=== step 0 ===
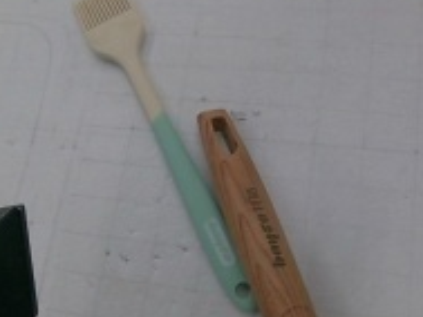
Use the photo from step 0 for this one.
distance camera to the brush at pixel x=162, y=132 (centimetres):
25.1
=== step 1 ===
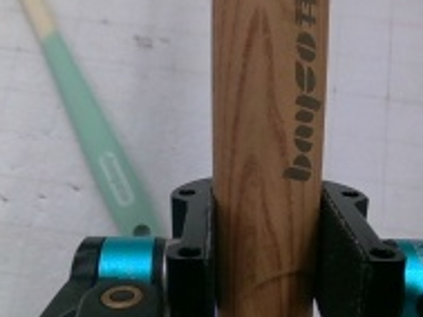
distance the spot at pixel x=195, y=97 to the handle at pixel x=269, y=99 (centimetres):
13.5
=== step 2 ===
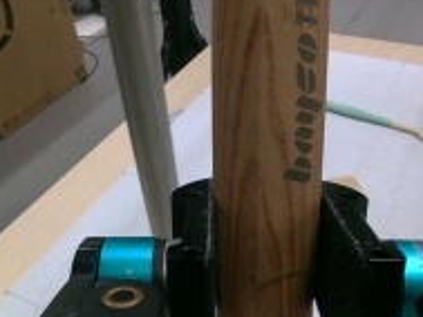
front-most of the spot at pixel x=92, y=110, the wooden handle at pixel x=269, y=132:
wooden handle at pixel x=269, y=132
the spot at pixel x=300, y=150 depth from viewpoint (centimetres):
8.7
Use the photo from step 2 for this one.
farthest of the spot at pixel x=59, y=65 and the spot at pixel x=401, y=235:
spot at pixel x=59, y=65
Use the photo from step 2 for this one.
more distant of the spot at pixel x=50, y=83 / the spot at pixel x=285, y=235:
spot at pixel x=50, y=83
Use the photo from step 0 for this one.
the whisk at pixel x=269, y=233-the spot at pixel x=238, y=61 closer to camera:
whisk at pixel x=269, y=233
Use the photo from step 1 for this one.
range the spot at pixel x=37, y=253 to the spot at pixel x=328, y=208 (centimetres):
14.2
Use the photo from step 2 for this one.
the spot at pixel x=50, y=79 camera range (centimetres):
195.4
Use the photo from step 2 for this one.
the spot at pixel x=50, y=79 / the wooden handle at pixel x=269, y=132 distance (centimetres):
200.0
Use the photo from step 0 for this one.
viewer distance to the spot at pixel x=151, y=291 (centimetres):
22.8
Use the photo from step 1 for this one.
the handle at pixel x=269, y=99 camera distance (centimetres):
8.4
